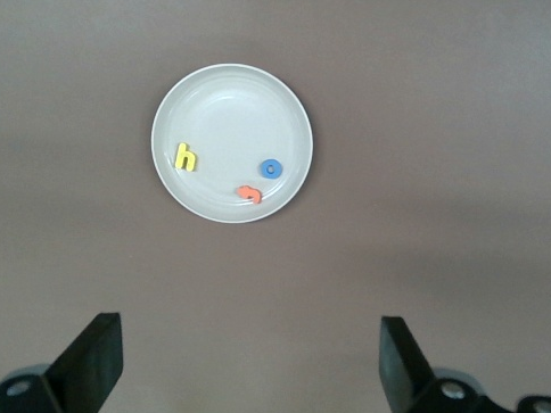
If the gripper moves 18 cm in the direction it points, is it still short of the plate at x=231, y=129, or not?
yes
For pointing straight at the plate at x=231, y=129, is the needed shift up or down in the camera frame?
up
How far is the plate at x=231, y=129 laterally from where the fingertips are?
left by 5.2 cm
